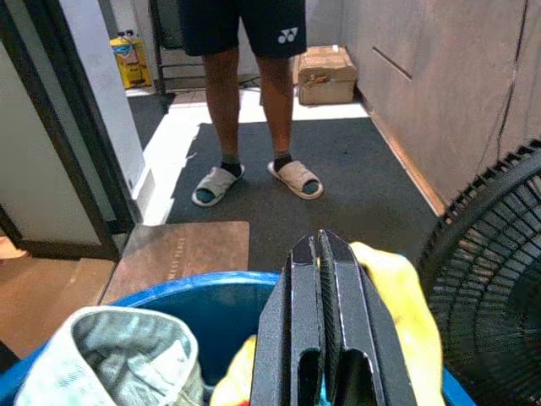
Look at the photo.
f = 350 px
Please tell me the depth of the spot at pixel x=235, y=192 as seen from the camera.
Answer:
Approximately 1.310 m
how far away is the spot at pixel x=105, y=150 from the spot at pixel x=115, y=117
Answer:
Approximately 0.132 m
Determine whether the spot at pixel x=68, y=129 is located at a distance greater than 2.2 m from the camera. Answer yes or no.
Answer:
No
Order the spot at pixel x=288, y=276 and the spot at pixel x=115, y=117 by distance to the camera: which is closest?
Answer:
The spot at pixel x=288, y=276
